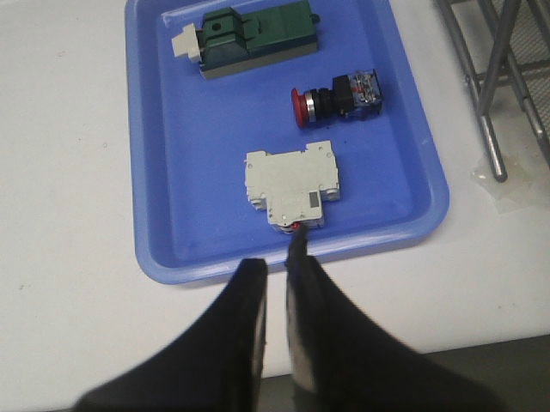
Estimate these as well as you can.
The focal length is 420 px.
how far left-right is the button at (x=337, y=98) relative to the hand Answer: right: 5.6 centimetres
In the image, to point at the green block at (x=248, y=39), up or down for the end effector? Answer: up
How much lateral travel brings the tool tip in line with the blue tray at (x=163, y=172)? Answer: left: 9.9 centimetres
gap between jaw tips and the white block at (x=292, y=184)? Answer: ~22.3 centimetres
Say whether the arm needs to shift left or right to align with the green block at (x=248, y=39). Answer: left
on the wrist cam picture how far up or down is the button at (x=337, y=98) from where the fingers aim Answer: up: 1.8 centimetres
